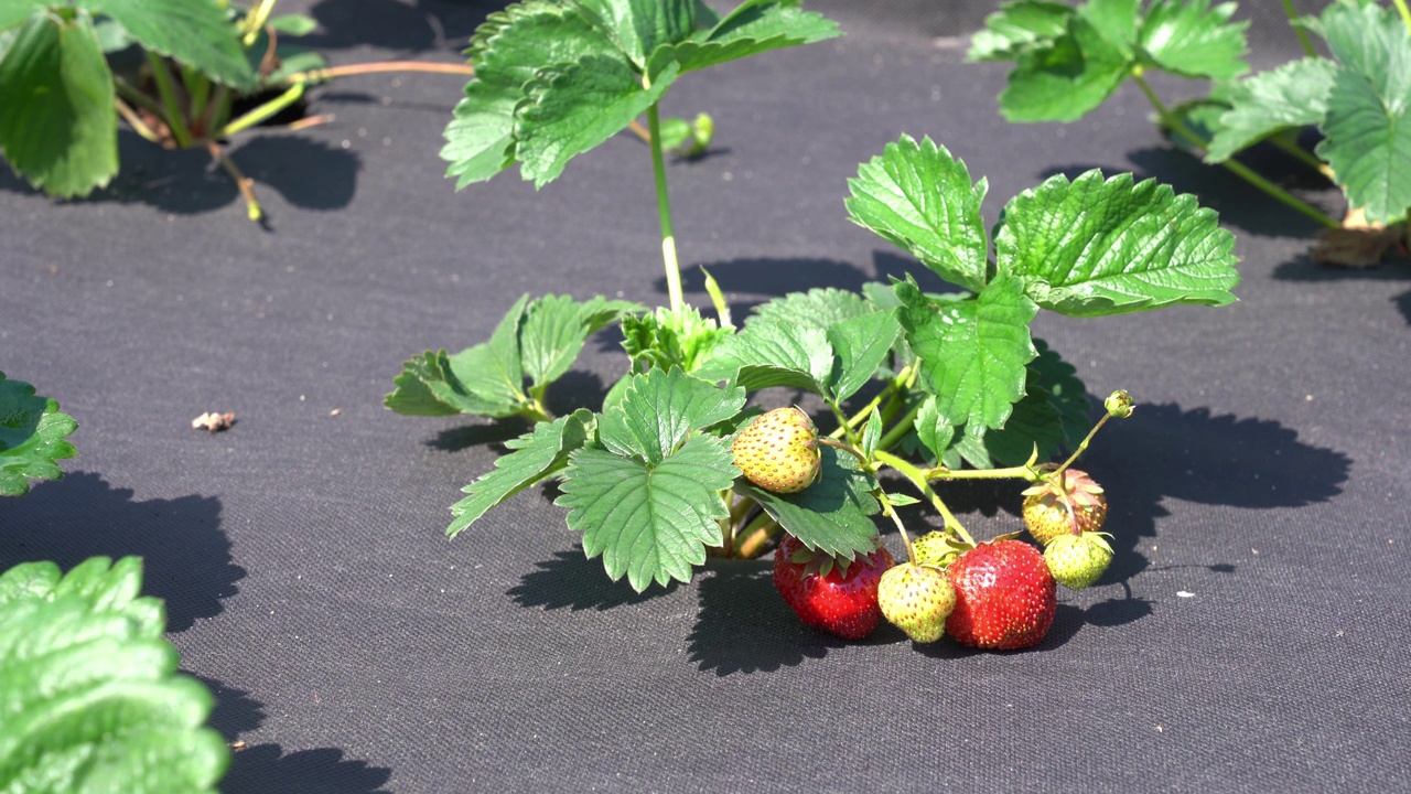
Question: Depth to the green unripe strawberry at (779, 451), please.
A) 577 millimetres
B) 1105 millimetres
Answer: A

Question: Depth to the green stem at (665, 211), please.
A) 3728 millimetres
B) 1219 millimetres
C) 697 millimetres
D) 2131 millimetres
Answer: C

Question: Depth to the spot at pixel (708, 234), please.
A) 1264 millimetres
B) 1795 millimetres
C) 889 millimetres
Answer: C

Question: Depth to the spot at pixel (54, 79), please.
A) 830 millimetres
B) 1582 millimetres
Answer: A

Question: Depth to the spot at pixel (676, 14), please.
A) 341 millimetres
B) 678 millimetres
Answer: B

Question: Depth to the spot at pixel (625, 500), please.
A) 2229 millimetres
B) 290 millimetres
C) 1130 millimetres
D) 573 millimetres
Answer: D

Question: What is the true 3D distance from the green unripe strawberry at (779, 451) to the green stem at (665, 211)?
A) 257 millimetres
B) 152 millimetres
Answer: B

